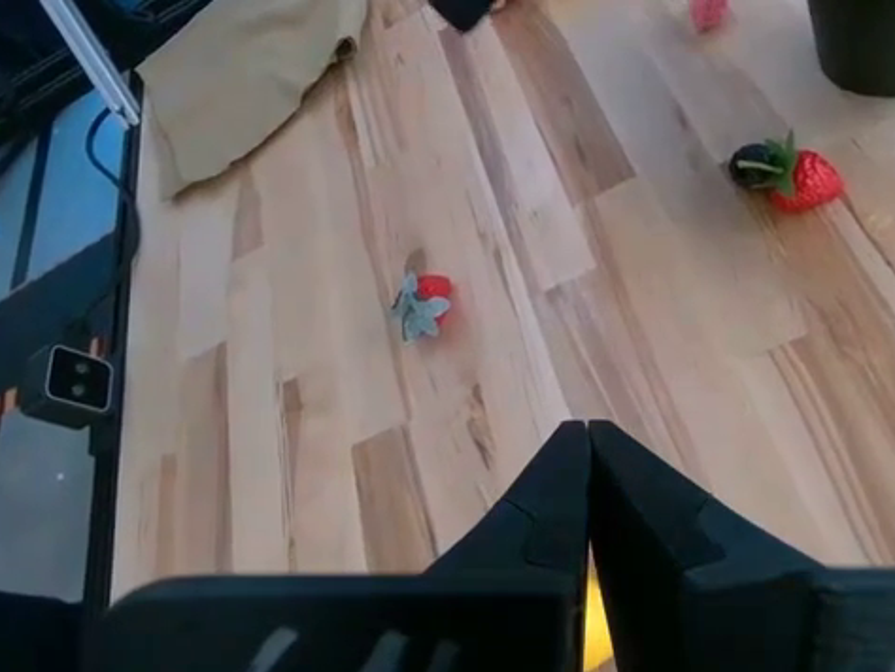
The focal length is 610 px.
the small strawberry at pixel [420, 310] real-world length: 4.4 cm
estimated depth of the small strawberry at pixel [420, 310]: 35.7 cm
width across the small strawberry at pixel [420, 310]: 3.0 cm
